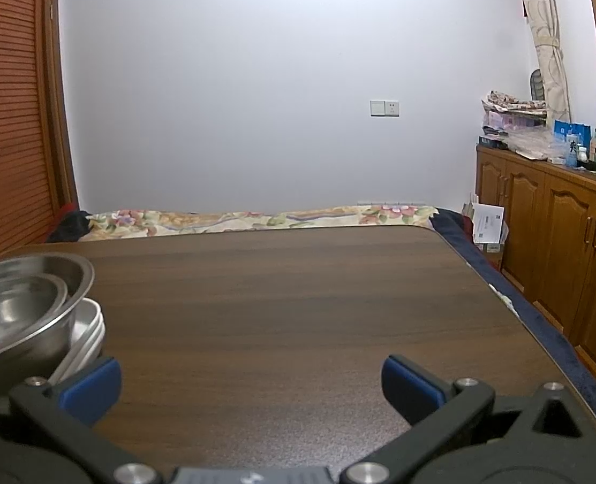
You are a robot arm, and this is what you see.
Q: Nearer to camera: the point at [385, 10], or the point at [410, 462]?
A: point at [410, 462]
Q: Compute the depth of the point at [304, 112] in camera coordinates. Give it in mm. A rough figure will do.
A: 2177
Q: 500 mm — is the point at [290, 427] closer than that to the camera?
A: yes
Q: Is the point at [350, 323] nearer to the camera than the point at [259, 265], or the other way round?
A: point at [350, 323]
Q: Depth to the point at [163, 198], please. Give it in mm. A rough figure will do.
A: 2319
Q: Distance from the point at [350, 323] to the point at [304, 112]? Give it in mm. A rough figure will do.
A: 2023
